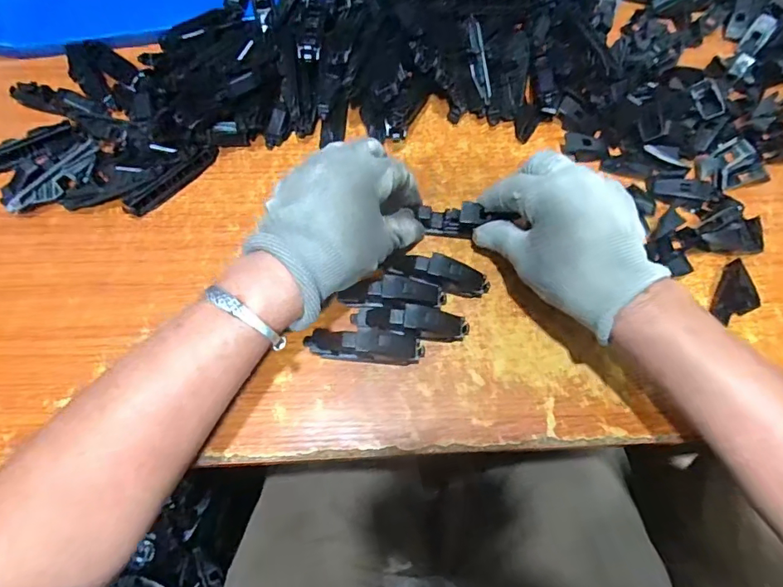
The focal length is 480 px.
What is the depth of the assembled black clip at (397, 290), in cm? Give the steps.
Edge pixels: (337, 294), (445, 296)
Actual size ~ 7.8 cm
Size in pixels = sqrt((445 - 337)**2 + (296 - 294)**2) = 108 px
Depth = focal length * actual size / size in pixels = 480 * 7.8 / 108 = 34.7 cm
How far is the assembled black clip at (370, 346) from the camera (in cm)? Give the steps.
Edge pixels: (303, 339), (423, 350)
Actual size ~ 8.3 cm
Size in pixels = sqrt((423 - 303)**2 + (350 - 339)**2) = 121 px
Depth = focal length * actual size / size in pixels = 480 * 8.3 / 121 = 32.9 cm
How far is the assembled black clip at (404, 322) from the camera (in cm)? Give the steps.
Edge pixels: (357, 311), (468, 331)
Actual size ~ 8.0 cm
Size in pixels = sqrt((468 - 357)**2 + (331 - 311)**2) = 113 px
Depth = focal length * actual size / size in pixels = 480 * 8.0 / 113 = 34.0 cm
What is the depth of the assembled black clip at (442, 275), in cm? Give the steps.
Edge pixels: (390, 257), (488, 290)
Actual size ~ 7.7 cm
Size in pixels = sqrt((488 - 390)**2 + (290 - 257)**2) = 103 px
Depth = focal length * actual size / size in pixels = 480 * 7.7 / 103 = 35.9 cm
